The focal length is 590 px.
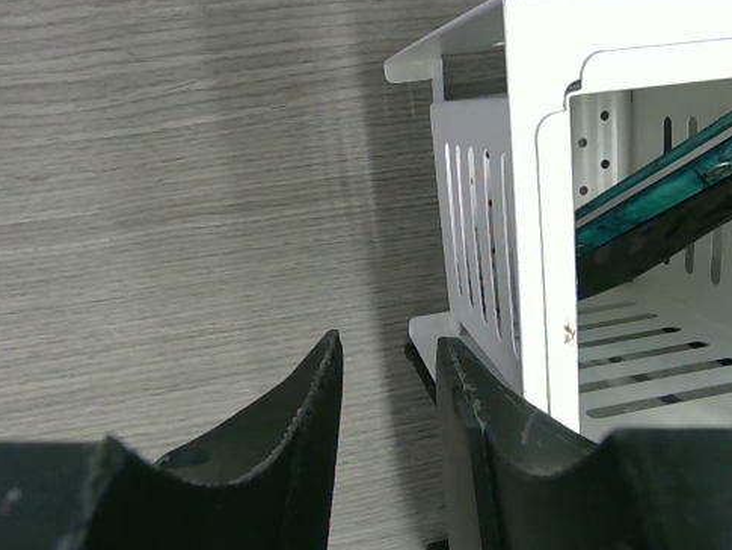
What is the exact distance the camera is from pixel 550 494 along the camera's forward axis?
43mm

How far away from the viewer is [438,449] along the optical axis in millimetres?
257

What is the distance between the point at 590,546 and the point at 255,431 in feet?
0.18

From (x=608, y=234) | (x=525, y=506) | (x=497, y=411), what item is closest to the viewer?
(x=525, y=506)

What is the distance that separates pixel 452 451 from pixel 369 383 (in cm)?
14.1

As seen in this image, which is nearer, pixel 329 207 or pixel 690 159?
pixel 690 159

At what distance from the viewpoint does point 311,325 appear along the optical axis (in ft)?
0.78

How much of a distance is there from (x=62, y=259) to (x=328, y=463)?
0.511 ft

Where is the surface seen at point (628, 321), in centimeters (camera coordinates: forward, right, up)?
(18.7, 8.5, -1.5)

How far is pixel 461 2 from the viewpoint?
0.21 m

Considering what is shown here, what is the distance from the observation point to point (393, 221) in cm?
23.1

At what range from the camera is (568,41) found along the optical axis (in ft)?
0.31

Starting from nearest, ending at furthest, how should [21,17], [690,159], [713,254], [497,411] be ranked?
1. [497,411]
2. [690,159]
3. [713,254]
4. [21,17]

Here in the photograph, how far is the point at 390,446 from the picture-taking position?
254mm

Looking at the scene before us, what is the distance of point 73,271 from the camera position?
0.22 meters

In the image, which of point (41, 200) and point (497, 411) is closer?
point (497, 411)

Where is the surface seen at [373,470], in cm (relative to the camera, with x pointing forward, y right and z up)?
(25.6, 0.3, -8.4)

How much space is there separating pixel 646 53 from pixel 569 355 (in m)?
0.06

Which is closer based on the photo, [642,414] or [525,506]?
[525,506]

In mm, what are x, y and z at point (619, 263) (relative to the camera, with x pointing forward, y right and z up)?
(160, 70, 3)

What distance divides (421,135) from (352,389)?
106mm

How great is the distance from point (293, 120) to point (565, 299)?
0.461 feet

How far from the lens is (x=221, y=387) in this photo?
23.9cm
